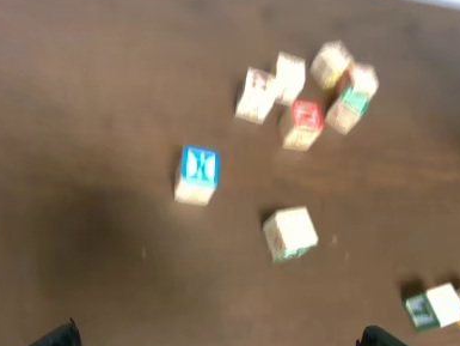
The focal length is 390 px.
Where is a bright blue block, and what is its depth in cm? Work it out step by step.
Location: (200, 161)
Edge pixels: (181, 164), (218, 169)
Apparent span = sqrt((218 - 181)**2 + (169 - 164)**2) = 37 px
Physical span ~ 3.1 cm
Distance = focal length * physical span / apparent span = 390 * 3.1 / 37 = 32.7 cm
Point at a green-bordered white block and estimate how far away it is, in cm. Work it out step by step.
Location: (434, 308)
Edge pixels: (411, 319), (458, 298)
Apparent span = sqrt((458 - 411)**2 + (319 - 298)**2) = 51 px
Physical span ~ 4.2 cm
Distance = focal length * physical span / apparent span = 390 * 4.2 / 51 = 32.1 cm
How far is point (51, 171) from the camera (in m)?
0.302
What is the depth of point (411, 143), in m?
0.449
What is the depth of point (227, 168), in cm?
35.4
